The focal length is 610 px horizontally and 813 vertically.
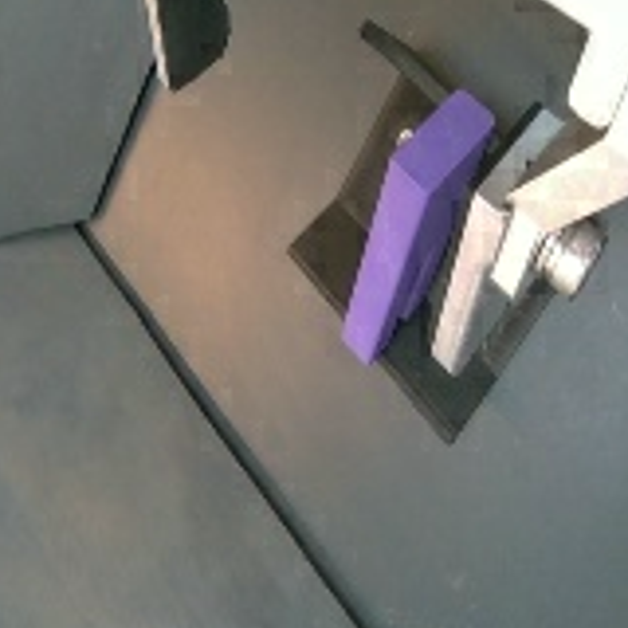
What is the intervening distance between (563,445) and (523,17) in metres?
0.168

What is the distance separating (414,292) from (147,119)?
0.749ft

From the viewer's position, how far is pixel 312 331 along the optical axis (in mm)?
390

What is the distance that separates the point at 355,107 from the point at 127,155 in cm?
18.2

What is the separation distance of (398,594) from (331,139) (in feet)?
0.697

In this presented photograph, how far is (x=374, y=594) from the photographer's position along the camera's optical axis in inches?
15.24

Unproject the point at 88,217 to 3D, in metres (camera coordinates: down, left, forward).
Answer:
(-0.055, 0.173, 0.460)

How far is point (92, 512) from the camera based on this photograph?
0.396 metres

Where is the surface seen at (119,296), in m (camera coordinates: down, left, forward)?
(-0.010, 0.145, 0.451)

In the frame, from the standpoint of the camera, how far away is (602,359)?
1.038 ft

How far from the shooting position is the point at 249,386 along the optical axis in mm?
415

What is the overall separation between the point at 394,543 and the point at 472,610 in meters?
0.052

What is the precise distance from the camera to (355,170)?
35.8 cm

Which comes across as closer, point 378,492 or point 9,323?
point 378,492

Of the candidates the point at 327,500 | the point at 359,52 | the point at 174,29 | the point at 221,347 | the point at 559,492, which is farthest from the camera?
the point at 221,347

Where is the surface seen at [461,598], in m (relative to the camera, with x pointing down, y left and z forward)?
(0.124, -0.085, 0.362)

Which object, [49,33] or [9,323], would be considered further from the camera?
[9,323]

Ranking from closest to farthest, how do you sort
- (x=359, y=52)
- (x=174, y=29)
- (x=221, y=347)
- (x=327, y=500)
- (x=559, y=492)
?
(x=174, y=29)
(x=559, y=492)
(x=359, y=52)
(x=327, y=500)
(x=221, y=347)

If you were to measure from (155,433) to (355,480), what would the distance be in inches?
5.46

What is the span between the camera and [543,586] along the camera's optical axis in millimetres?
341

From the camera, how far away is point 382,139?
0.349 metres

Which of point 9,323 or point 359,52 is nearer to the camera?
point 359,52

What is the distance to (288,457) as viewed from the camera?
40.6 centimetres
